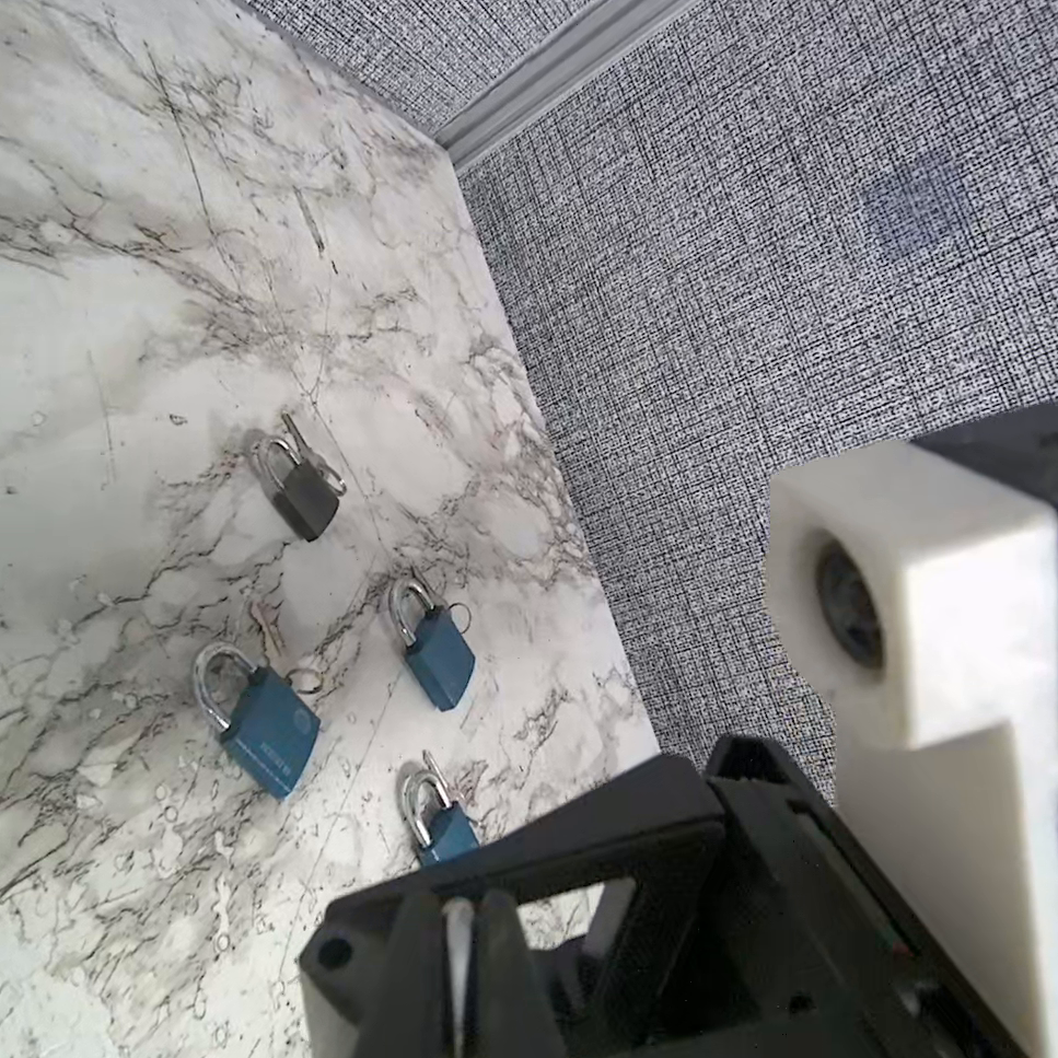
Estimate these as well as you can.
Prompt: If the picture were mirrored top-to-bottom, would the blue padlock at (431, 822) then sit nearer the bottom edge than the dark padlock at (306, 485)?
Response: No

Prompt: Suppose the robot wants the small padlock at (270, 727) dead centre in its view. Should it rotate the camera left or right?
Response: Left

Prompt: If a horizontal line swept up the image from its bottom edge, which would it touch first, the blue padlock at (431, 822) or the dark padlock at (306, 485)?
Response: The blue padlock

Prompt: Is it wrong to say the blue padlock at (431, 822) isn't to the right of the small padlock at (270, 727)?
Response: Yes

